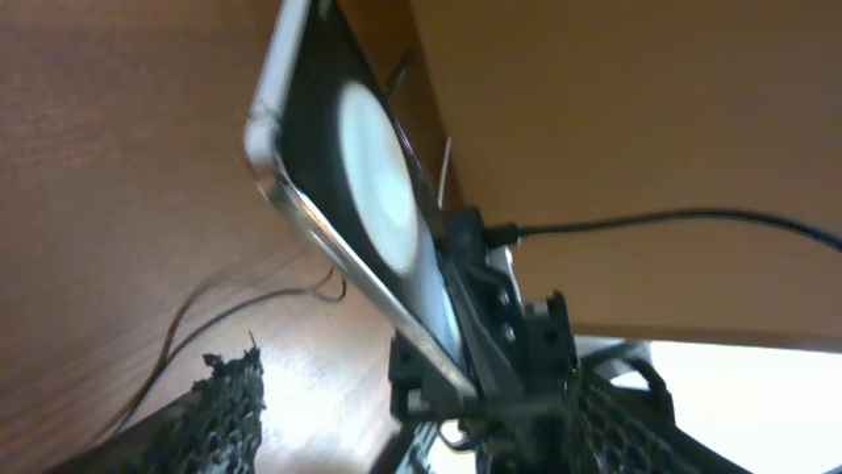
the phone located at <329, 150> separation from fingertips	5.7cm.
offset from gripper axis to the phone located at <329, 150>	2.0cm left, 4.7cm up.
